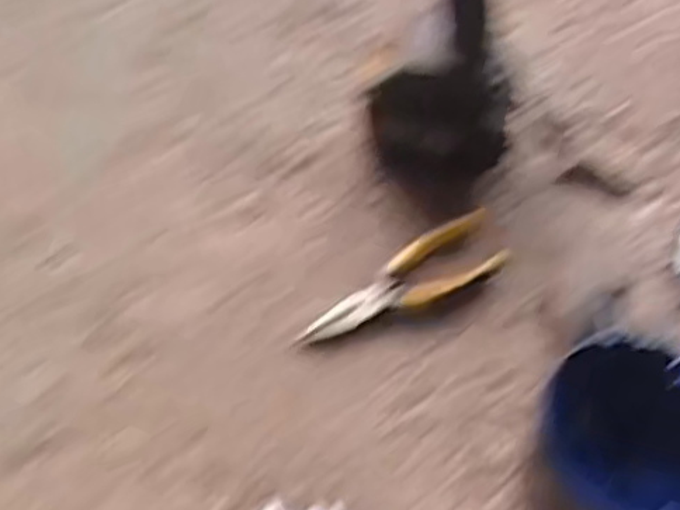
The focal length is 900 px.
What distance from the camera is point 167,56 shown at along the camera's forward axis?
785 mm

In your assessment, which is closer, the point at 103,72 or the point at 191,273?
the point at 191,273

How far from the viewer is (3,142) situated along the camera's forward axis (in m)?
0.73

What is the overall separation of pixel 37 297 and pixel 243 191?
169mm

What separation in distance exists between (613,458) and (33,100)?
536 mm

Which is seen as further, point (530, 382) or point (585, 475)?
point (530, 382)

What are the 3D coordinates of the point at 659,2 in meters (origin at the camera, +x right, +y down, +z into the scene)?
(0.307, -0.243, 0.850)

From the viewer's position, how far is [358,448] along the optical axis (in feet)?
1.99

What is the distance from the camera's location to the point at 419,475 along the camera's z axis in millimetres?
597

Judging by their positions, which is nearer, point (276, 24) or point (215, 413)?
point (215, 413)

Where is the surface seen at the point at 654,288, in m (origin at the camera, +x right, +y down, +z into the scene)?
(0.238, 0.026, 0.667)

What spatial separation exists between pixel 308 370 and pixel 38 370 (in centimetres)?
18.6

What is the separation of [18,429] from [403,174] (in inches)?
13.36

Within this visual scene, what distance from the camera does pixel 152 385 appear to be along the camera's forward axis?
0.63 meters

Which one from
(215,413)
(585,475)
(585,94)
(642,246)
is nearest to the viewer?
(585,475)

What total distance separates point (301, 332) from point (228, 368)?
0.186 feet

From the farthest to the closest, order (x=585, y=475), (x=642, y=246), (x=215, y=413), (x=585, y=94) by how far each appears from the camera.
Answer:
(x=585, y=94)
(x=642, y=246)
(x=215, y=413)
(x=585, y=475)

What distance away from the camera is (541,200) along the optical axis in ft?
2.33

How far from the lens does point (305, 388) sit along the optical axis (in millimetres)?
625

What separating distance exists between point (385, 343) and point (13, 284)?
27.4 centimetres

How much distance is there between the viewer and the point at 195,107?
30.08 inches

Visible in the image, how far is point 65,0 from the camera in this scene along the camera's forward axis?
2.637 feet

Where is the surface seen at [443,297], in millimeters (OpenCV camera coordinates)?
(76, 31, 655)
